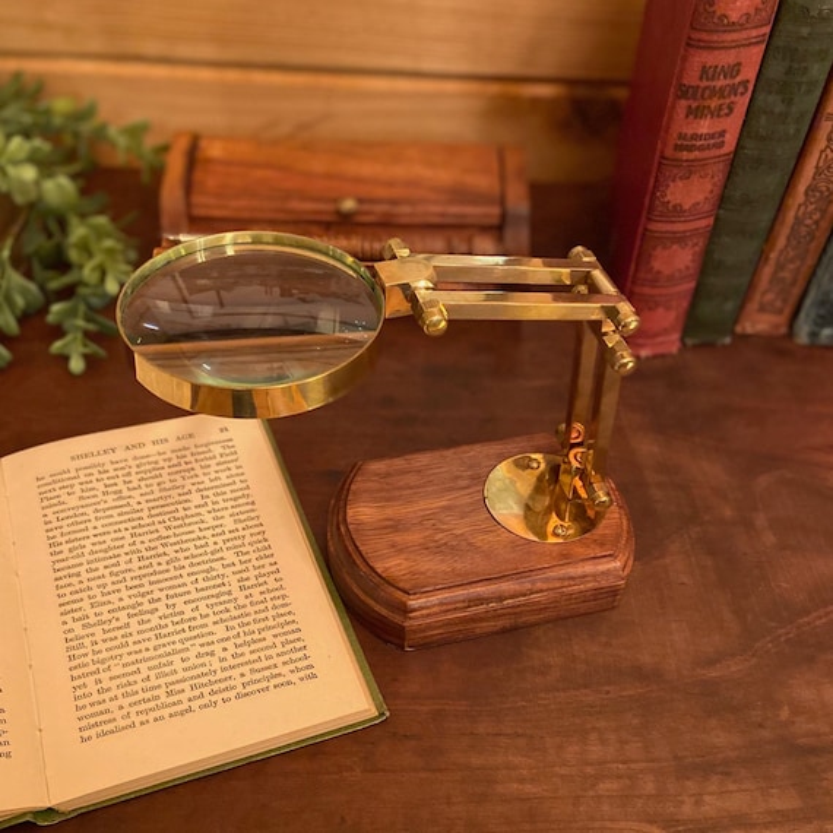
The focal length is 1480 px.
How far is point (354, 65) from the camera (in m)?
0.938
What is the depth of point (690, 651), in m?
0.680
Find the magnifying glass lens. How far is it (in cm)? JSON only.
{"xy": [250, 312], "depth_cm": 62.3}
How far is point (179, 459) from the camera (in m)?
0.741
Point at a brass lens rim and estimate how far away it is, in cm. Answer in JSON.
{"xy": [265, 392], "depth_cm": 58.1}
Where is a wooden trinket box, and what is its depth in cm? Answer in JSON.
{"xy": [350, 192], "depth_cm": 83.4}
